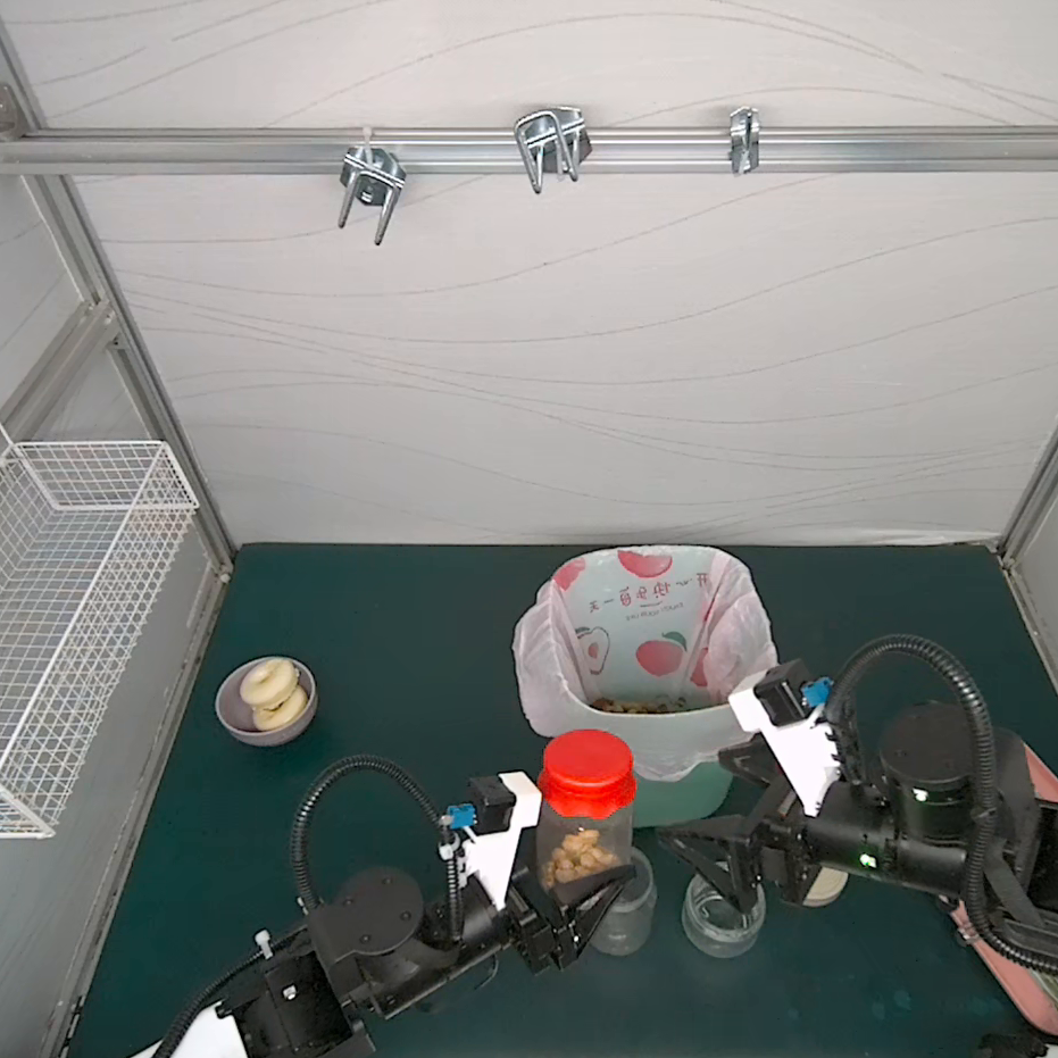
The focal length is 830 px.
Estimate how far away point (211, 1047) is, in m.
0.525
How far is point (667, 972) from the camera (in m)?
0.880
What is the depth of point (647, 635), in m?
0.937
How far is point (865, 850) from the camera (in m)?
0.514
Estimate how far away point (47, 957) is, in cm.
84.6
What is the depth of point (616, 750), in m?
0.616
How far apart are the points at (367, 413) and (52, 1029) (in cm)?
77.5
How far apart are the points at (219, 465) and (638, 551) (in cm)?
64.6
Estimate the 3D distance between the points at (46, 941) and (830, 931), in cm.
80.9
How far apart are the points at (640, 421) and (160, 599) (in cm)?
63.9
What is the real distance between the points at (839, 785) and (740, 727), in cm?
7.7
